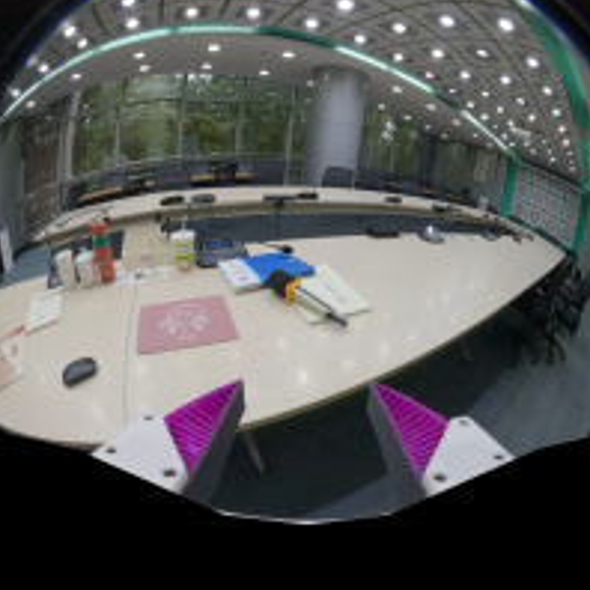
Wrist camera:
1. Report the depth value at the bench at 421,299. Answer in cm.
84.8cm.
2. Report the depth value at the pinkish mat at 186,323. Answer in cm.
63.6cm.
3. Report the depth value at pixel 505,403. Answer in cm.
125.1cm.
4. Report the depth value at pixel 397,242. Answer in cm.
138.8cm.
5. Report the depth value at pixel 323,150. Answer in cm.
395.0cm.
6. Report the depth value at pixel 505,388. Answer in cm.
136.7cm.
